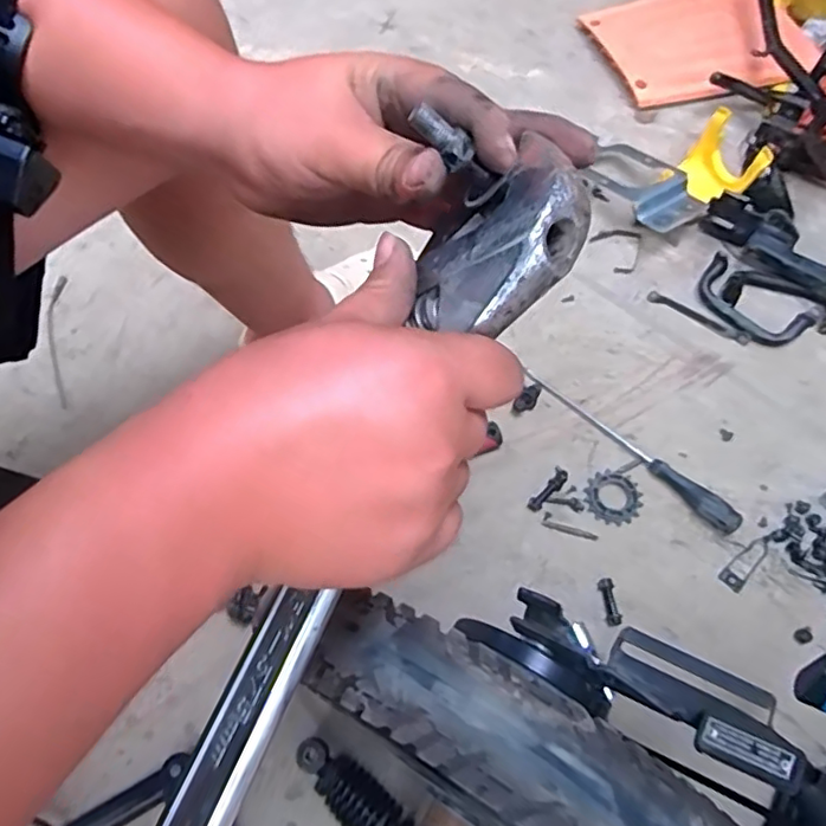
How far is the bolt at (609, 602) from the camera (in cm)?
73.5
